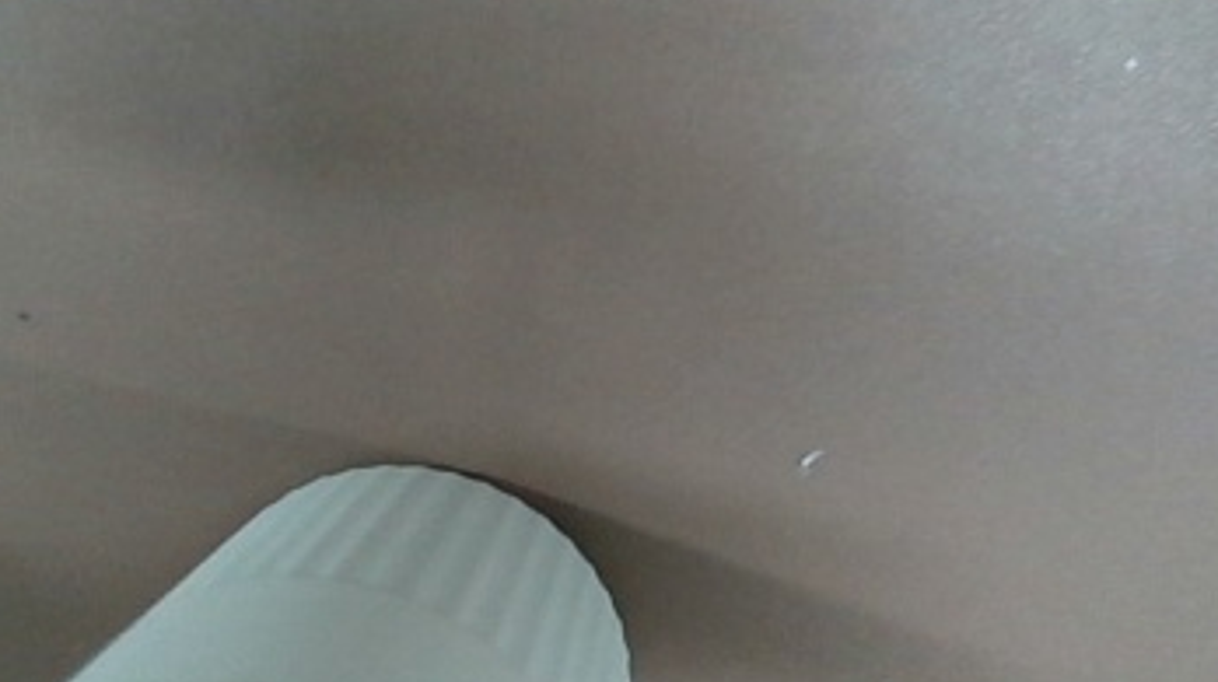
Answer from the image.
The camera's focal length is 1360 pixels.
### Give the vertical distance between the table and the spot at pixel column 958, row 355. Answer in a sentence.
It's 0.000m up.

